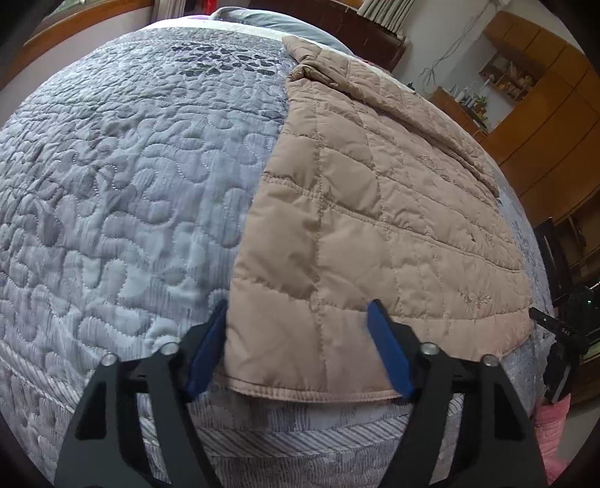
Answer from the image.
Question: which is nearer, the spot at pixel (251,385) or the bed @ (112,188)
Answer: the spot at pixel (251,385)

Question: From where the camera sits, does the spot at pixel (171,280) lie nearer than the tan quilted jacket @ (375,210)?
Answer: yes

Question: Where along the depth axis is the spot at pixel (396,77), counting from the camera? [cm] A rough figure will do.
Answer: approx. 208 centimetres

